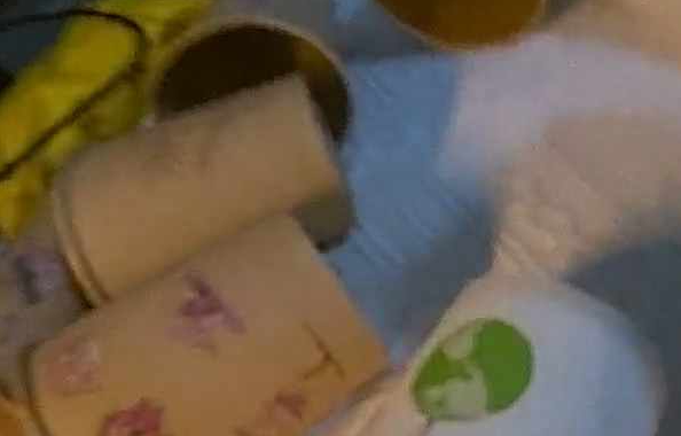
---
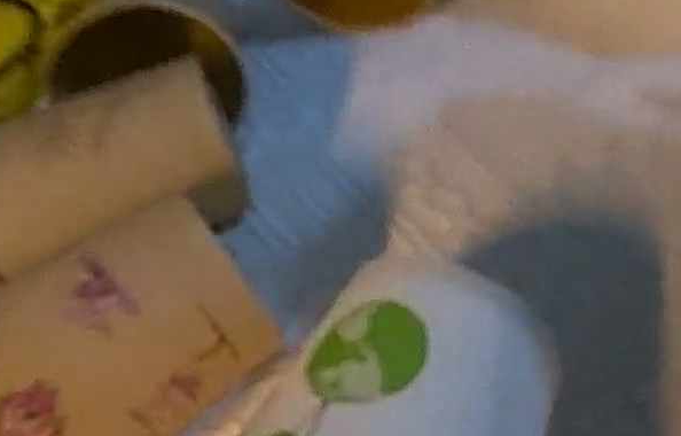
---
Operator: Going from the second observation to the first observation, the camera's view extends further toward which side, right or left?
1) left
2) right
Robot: 1) left
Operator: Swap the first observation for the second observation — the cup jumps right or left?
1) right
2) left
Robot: 2) left
